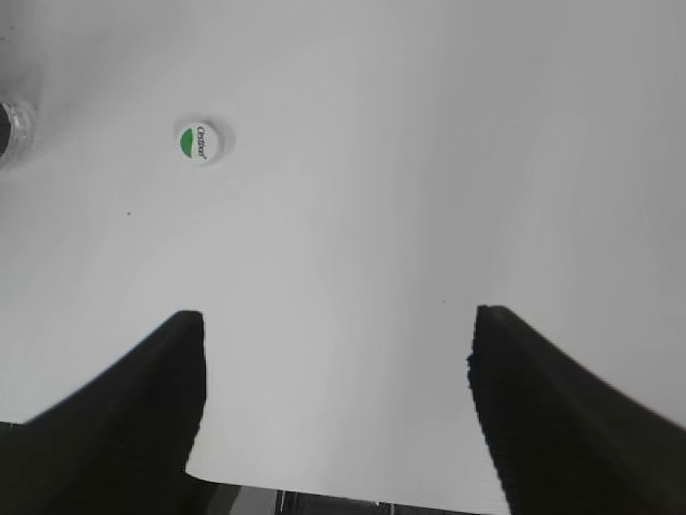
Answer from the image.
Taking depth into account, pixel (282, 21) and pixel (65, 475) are 38 cm apart.
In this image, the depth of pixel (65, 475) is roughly 6 cm.
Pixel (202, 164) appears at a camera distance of 39 cm.
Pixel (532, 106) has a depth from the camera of 39 cm.
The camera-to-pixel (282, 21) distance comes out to 39 cm.
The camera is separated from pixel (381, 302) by 39 cm.
